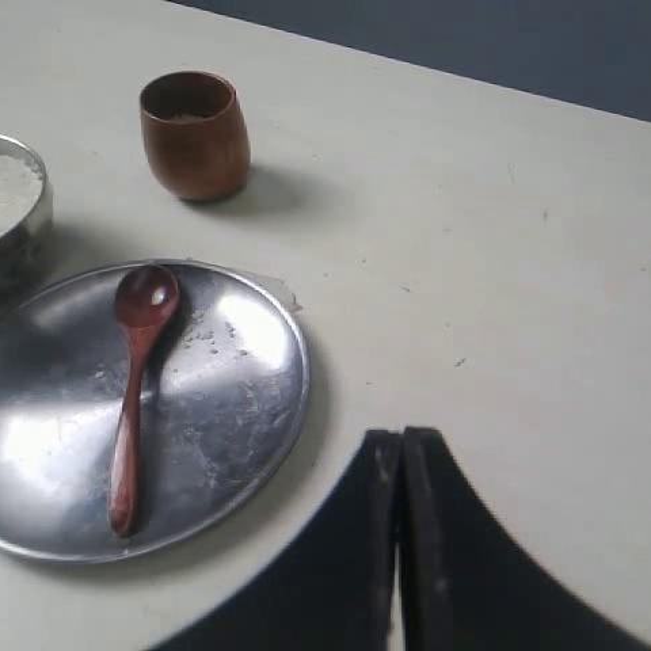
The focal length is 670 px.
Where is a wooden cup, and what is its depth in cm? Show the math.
Pixel: (194, 129)
Opposite edges: (182, 72), (207, 198)
Size in the image = sqrt((207 - 182)^2 + (198 - 72)^2) = 128 px
Actual size ≈ 9.2 cm
Depth = focal length * actual size / size in the image = 670 * 9.2 / 128 = 48.2 cm
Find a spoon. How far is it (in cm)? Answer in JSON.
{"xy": [148, 292], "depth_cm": 43.0}
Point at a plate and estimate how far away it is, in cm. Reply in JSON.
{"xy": [227, 383], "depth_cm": 40.0}
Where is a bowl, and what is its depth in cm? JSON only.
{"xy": [7, 258], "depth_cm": 39.8}
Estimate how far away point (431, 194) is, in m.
0.541
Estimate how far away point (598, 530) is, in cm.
35.6
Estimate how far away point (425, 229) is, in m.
0.511
